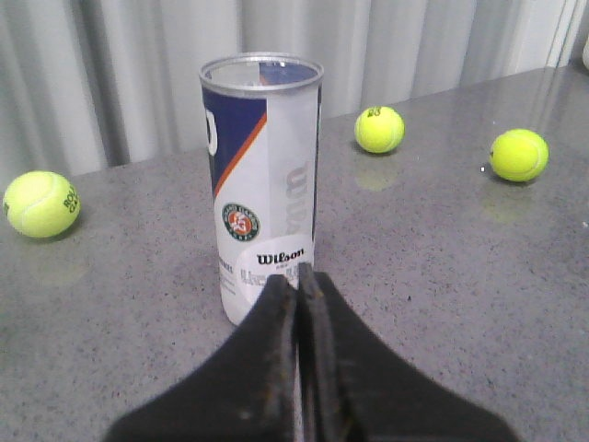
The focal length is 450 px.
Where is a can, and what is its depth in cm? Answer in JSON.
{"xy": [260, 96], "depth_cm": 24.4}
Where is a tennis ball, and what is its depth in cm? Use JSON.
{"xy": [41, 202], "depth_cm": 43.3}
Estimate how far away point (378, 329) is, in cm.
36.4
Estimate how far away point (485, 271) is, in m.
0.423
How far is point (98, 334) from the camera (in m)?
0.361
